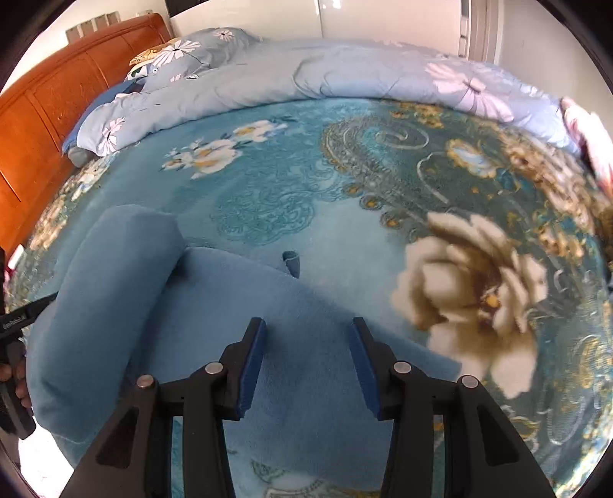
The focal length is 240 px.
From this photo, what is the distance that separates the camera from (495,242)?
16.0 centimetres

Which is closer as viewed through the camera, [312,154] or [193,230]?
[193,230]

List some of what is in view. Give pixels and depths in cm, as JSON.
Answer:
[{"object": "rumpled duvet", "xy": [306, 72], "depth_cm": 35.1}]

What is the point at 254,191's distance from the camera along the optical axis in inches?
9.40

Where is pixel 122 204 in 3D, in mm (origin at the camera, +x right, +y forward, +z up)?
(-304, 293, 93)

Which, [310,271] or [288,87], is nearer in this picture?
[310,271]

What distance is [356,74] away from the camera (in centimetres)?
32.6

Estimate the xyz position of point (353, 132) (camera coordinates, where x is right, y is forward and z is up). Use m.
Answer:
(0.065, 0.280, 0.174)

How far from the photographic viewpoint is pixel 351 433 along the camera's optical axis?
0.323 ft

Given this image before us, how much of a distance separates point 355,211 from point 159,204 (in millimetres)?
255

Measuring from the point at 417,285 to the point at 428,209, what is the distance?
82mm

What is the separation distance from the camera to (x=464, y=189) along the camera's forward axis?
0.653 feet

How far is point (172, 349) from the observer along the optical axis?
13.1 cm

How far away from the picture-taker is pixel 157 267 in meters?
0.136

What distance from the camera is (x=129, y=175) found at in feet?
1.142

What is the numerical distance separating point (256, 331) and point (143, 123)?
644mm

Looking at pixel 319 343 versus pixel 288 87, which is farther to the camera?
pixel 288 87

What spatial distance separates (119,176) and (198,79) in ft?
1.232
